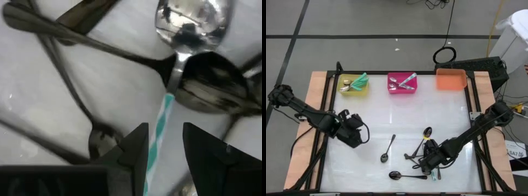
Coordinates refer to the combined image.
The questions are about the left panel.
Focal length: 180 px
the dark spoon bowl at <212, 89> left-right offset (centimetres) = right 2.7
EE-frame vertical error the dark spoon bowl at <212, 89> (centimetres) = up 2.5
